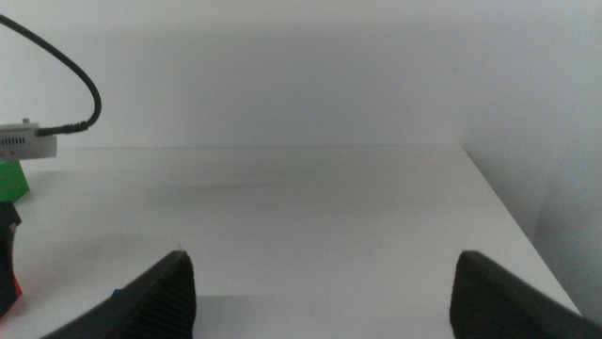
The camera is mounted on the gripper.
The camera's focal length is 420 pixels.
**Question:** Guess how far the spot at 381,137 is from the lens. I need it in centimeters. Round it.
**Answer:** 68 cm

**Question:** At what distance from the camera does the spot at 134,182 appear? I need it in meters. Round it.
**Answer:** 0.57 m

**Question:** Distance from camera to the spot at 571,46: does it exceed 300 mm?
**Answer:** Yes

